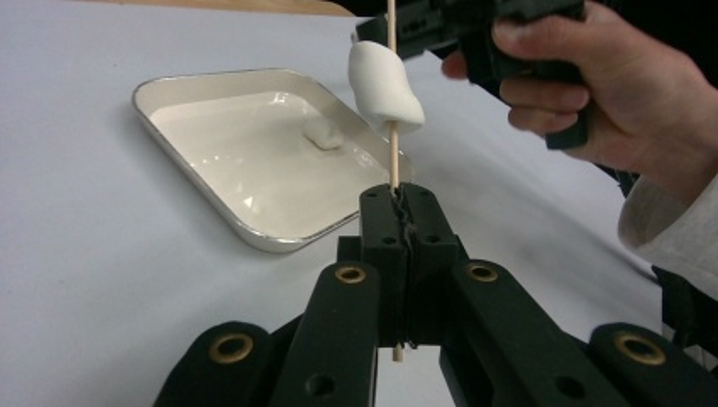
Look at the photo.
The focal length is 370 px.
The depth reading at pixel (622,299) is 29.7 cm.
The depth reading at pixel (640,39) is 19.1 cm.
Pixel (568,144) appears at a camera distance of 23.1 cm.
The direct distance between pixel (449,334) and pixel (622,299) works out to 29.8 cm.
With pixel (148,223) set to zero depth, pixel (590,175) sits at 28.4 cm.
